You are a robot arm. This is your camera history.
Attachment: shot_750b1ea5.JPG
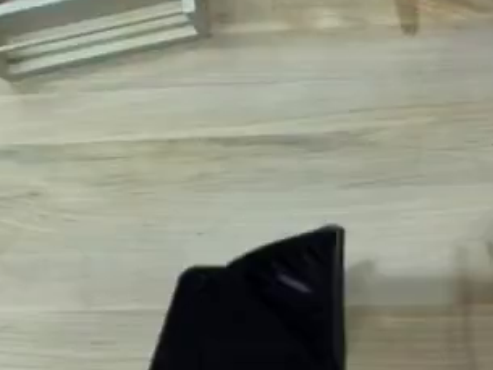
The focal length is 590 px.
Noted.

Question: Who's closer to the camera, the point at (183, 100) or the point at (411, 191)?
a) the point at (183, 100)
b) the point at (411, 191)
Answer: b

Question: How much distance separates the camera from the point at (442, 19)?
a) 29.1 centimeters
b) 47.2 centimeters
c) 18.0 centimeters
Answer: b

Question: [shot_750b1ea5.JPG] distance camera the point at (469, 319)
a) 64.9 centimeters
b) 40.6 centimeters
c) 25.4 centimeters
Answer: b

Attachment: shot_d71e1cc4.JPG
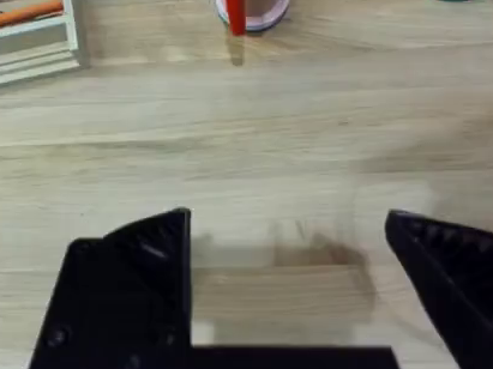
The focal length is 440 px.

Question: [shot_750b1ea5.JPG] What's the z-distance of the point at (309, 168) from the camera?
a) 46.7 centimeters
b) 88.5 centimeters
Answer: a

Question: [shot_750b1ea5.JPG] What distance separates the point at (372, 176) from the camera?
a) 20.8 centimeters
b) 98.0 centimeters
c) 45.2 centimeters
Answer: c

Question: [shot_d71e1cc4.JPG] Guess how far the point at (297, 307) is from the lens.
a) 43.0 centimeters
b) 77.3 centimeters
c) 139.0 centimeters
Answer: a

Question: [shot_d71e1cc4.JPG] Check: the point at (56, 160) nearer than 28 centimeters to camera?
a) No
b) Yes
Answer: a

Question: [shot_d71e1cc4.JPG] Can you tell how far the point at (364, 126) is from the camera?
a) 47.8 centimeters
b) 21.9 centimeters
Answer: a

